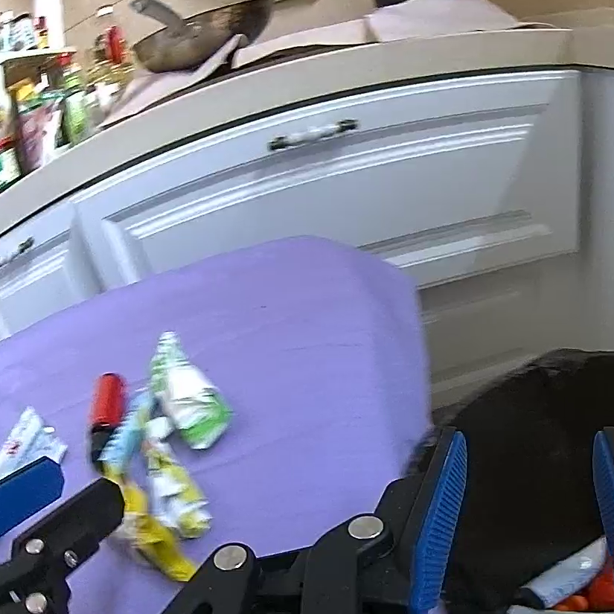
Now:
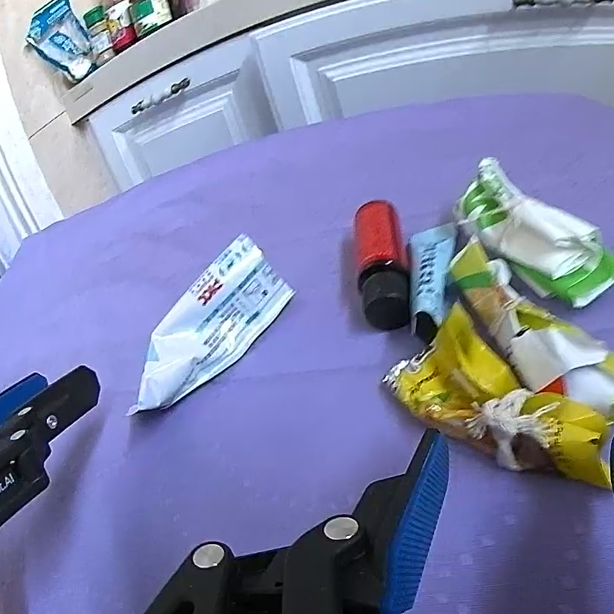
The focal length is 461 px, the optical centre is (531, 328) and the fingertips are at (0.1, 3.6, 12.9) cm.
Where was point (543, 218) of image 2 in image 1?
[177, 382]
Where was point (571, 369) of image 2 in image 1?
[162, 498]
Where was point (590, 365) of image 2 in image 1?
[174, 494]
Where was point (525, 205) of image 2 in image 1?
[171, 371]
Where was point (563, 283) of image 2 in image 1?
[193, 431]
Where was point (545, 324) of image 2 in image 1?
[166, 466]
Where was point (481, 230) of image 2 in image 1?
[155, 393]
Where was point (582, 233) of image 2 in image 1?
[197, 391]
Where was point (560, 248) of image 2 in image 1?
[183, 405]
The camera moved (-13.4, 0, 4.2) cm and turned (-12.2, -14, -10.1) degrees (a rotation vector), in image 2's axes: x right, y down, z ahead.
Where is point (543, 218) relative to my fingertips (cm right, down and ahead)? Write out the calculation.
In image 1: (177, 382)
Lens distortion: too large to triangulate
Depth: about 18.0 cm
Right of the camera = (x - centre x) * depth / focal length = (543 - 531) * 18.0 / 461 = 0.5 cm
Down from the camera = (y - centre y) * depth / focal length = (218 - 328) * 18.0 / 461 = -4.3 cm
Offset = (right, down, depth) - fingertips = (0.5, -4.3, 18.0) - (0.1, 3.6, 12.9) = (0.4, -7.9, 5.1) cm
Would closing now pinch that exact spot? no
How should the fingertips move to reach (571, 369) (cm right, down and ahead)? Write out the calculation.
In image 1: (162, 498)
Lens distortion: too large to triangulate
Depth: about 13.8 cm
Right of the camera = (x - centre x) * depth / focal length = (571 - 531) * 13.8 / 461 = 1.2 cm
Down from the camera = (y - centre y) * depth / focal length = (369 - 328) * 13.8 / 461 = 1.2 cm
Offset = (right, down, depth) - fingertips = (1.2, 1.2, 13.8) - (0.1, 3.6, 12.9) = (1.1, -2.4, 0.9) cm
Would closing now pinch that exact spot? no
